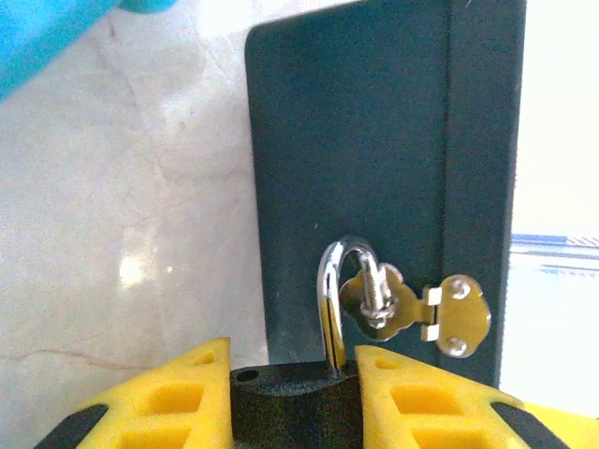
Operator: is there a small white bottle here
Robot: No
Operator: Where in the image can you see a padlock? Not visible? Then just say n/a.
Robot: (x=292, y=405)
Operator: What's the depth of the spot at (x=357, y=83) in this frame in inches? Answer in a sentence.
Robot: The camera sees the spot at (x=357, y=83) at a depth of 3.8 inches.
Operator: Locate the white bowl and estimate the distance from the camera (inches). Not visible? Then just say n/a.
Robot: n/a
